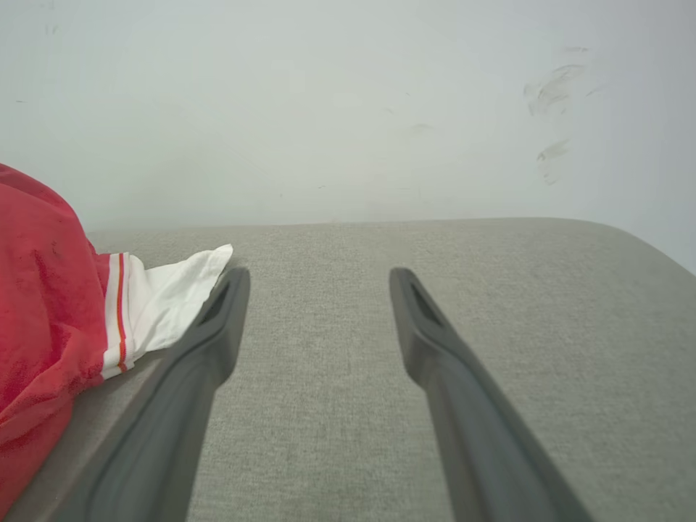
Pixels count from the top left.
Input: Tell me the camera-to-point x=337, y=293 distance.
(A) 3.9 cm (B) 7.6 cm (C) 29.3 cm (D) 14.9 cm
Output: C
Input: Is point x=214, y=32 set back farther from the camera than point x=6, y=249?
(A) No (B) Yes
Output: B
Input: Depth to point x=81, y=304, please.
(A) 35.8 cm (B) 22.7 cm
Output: B
